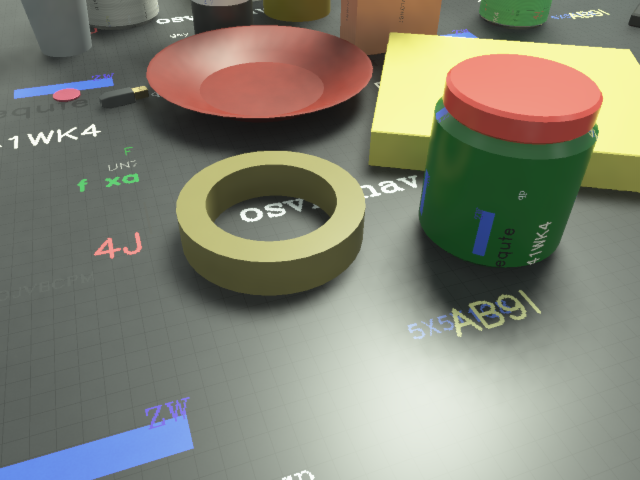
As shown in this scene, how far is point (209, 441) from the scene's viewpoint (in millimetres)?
245

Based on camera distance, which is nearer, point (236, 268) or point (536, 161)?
point (536, 161)

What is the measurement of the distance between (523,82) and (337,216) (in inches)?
4.70

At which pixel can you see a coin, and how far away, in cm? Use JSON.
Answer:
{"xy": [66, 95], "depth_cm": 48.4}

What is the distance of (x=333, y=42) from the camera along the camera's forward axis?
1.751ft

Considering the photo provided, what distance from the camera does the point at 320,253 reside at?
303mm

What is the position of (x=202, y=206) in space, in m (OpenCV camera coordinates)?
(-0.067, -0.019, 0.331)

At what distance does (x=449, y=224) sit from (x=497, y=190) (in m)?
0.038

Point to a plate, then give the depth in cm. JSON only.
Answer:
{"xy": [259, 72], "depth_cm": 52.1}

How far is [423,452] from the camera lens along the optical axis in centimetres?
24.2

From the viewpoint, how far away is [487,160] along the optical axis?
0.286 metres

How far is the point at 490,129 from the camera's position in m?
0.280

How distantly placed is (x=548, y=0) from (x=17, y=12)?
0.575 m

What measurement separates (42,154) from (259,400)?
26.7 centimetres

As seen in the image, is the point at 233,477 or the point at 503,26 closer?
the point at 233,477

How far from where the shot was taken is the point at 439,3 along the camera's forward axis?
0.558 meters

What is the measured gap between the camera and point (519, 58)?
1.055 feet

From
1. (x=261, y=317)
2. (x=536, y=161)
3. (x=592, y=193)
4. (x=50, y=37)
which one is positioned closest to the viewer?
(x=536, y=161)

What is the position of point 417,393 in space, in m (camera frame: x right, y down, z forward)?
(0.044, 0.070, 0.265)
